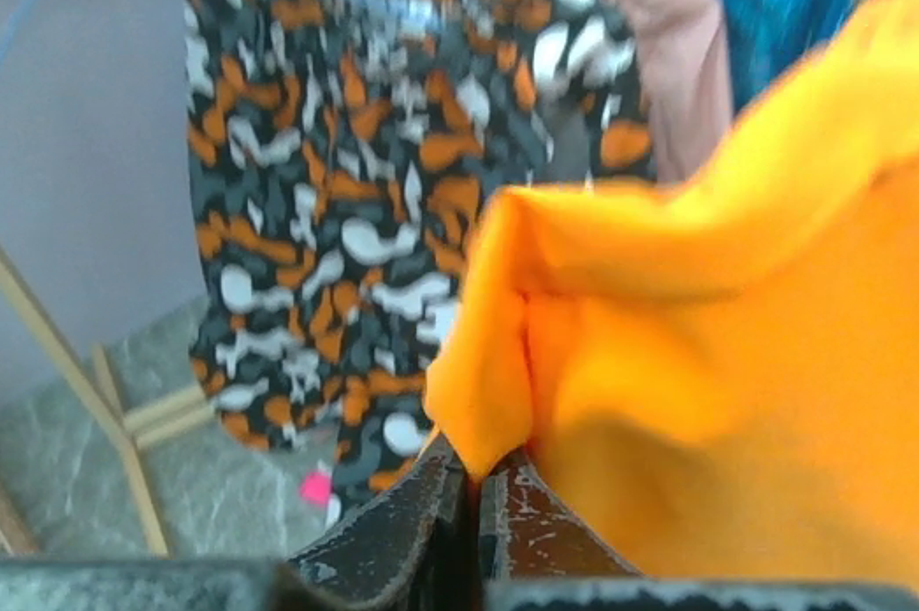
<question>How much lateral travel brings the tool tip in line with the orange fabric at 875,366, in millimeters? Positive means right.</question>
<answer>65</answer>
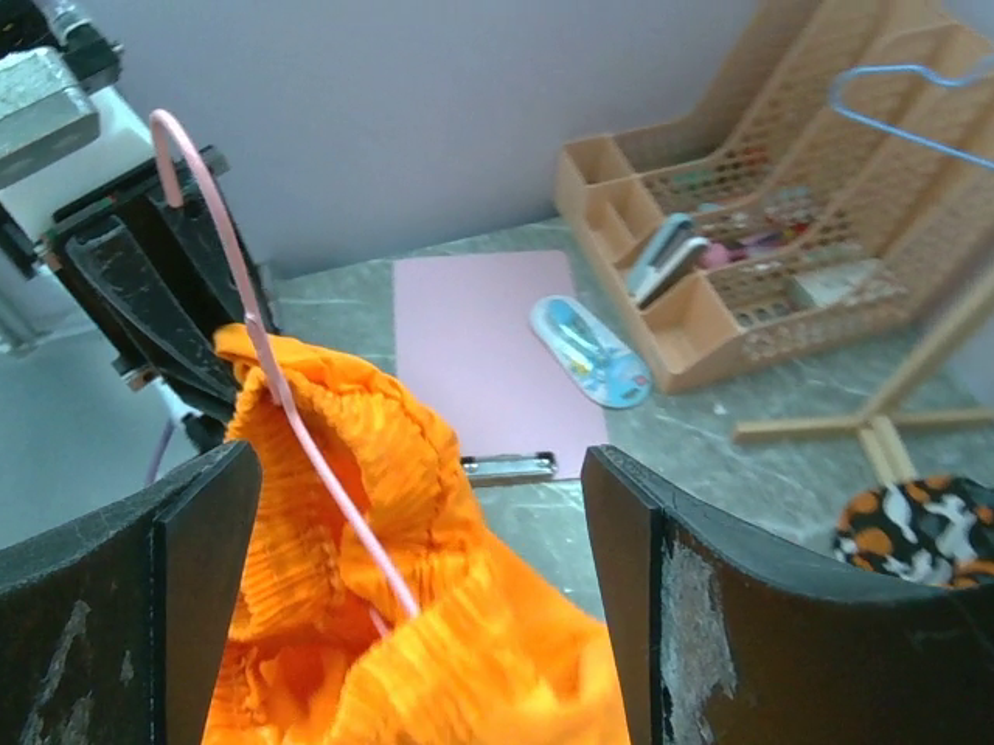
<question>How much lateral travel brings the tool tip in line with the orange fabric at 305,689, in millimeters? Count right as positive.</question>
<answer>-54</answer>
